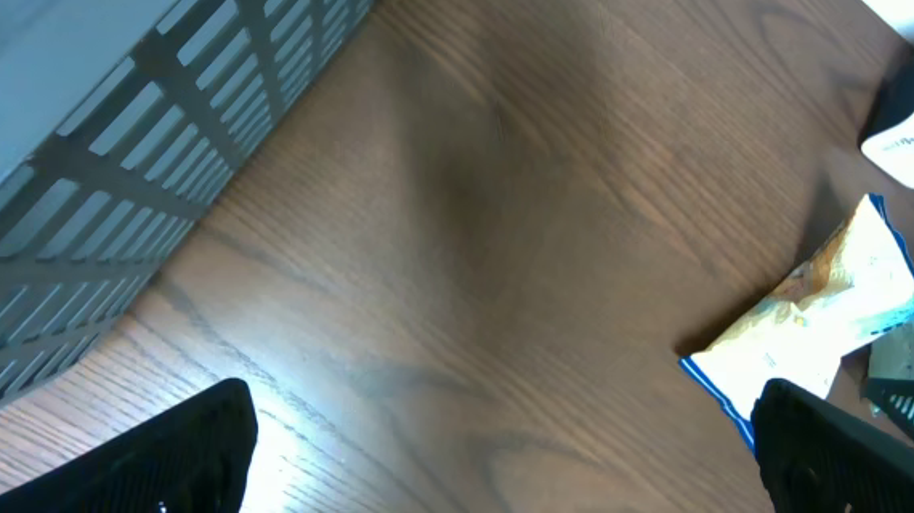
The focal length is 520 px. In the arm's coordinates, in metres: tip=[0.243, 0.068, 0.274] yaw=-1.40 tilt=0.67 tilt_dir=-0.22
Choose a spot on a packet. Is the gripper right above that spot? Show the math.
Packet: at (845, 297)
Spot straight below the gripper: (379, 332)
Offset right in the picture: about 0.339 m
Offset up in the picture: about 0.028 m
Picture right, in the arm's axes = (cos(yaw), sin(yaw)) = (cos(-1.40), sin(-1.40)) = (0.170, -0.985)
Picture up, in the arm's axes = (-sin(yaw), cos(yaw)) = (0.985, 0.170)
Move = offset right * picture right + offset up * picture up = 0.339 * (0.170, -0.985) + 0.028 * (0.985, 0.170) = (0.085, -0.329) m
Goal = tip + move = (0.243, 0.068) + (0.085, -0.329) = (0.328, -0.261) m
Distance to move = sqrt(0.085^2 + (-0.329)^2) = 0.340 m
Lined up (within 0.02 m)? 0.340 >= 0.02, so no
